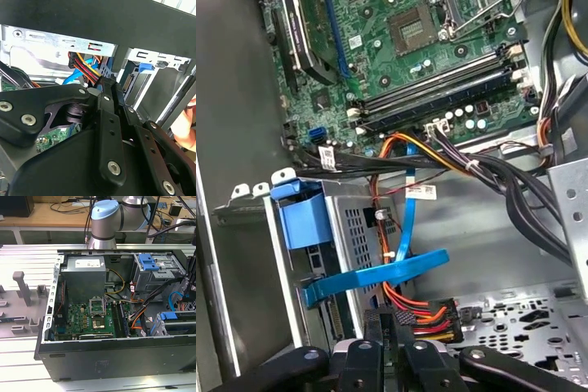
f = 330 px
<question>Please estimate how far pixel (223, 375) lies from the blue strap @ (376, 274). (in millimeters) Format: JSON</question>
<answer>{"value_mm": 126}</answer>
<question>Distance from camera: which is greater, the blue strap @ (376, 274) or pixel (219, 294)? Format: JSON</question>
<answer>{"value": "pixel (219, 294)"}</answer>
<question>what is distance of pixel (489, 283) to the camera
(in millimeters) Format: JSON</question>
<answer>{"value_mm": 313}</answer>
